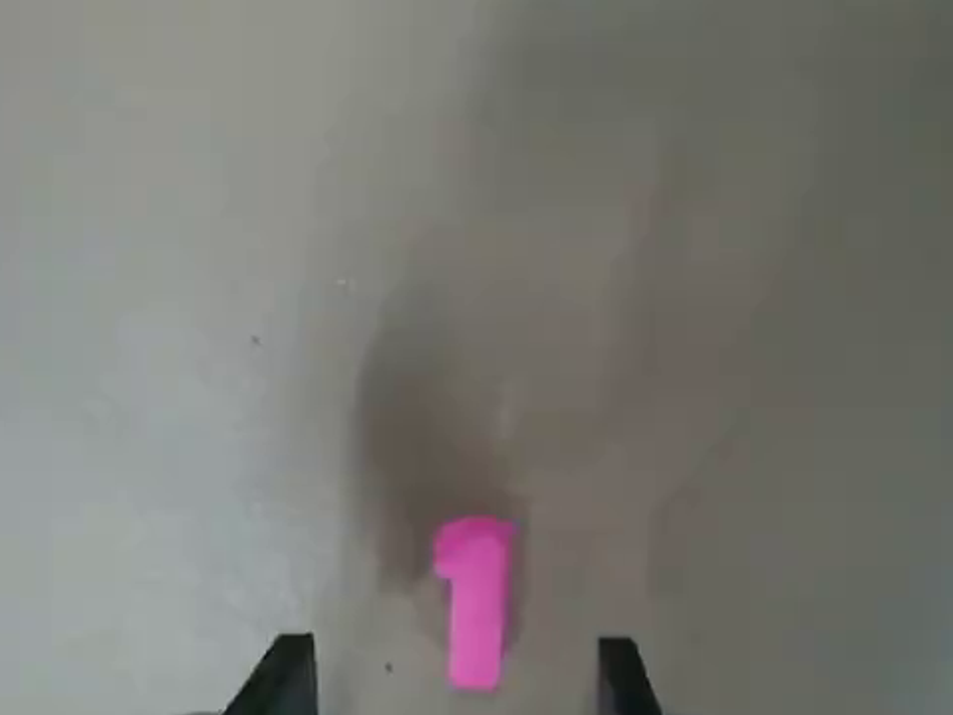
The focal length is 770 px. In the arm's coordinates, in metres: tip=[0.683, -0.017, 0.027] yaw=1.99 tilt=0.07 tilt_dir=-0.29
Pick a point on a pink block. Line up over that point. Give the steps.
Pink block: at (471, 545)
Spot straight below the gripper: (467, 631)
Offset right in the image ≈ 0.000 m
Offset up in the image ≈ 0.021 m
Image right, in the arm's axes = (cos(yaw), sin(yaw)) = (cos(1.99), sin(1.99)) = (-0.407, 0.913)
Image up, in the arm's axes = (-sin(yaw), cos(yaw)) = (-0.913, -0.407)
Move = offset right * image right + offset up * image up = 0.000 * (-0.407, 0.913) + 0.021 * (-0.913, -0.407) = (-0.019, -0.009) m
New position = tip + move = (0.683, -0.017) + (-0.019, -0.009) = (0.664, -0.026) m
Distance to move = sqrt((-0.019)^2 + (-0.009)^2) = 0.021 m
Lined up before the move (within 0.02 m)? 0.021 >= 0.02, so no
